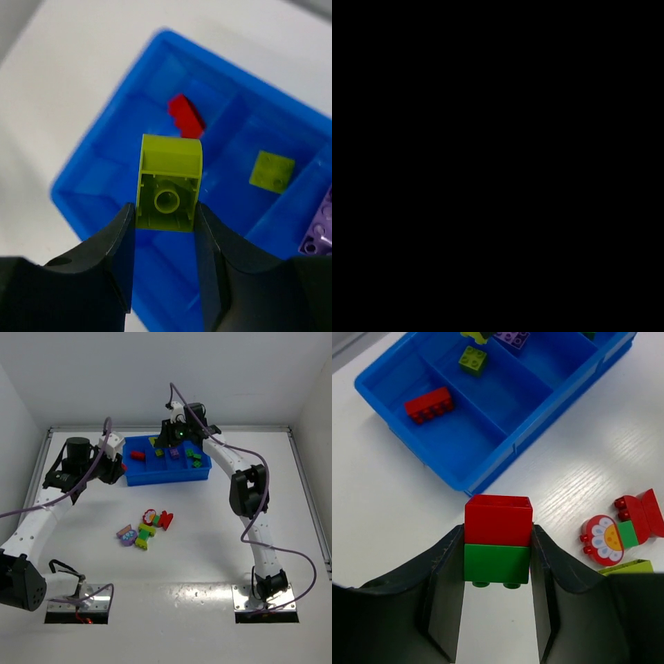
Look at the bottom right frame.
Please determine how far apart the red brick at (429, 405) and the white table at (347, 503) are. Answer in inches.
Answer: The distance is about 7.3 inches.
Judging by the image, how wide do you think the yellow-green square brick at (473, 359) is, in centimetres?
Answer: Close to 3.5 centimetres.
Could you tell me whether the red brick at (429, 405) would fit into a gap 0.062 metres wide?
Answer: yep
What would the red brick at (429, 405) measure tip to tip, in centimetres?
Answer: About 6.4 centimetres, I think.
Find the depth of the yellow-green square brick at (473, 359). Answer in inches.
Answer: Its depth is about 15.5 inches.
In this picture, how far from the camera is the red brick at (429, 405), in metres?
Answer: Roughly 0.372 metres.
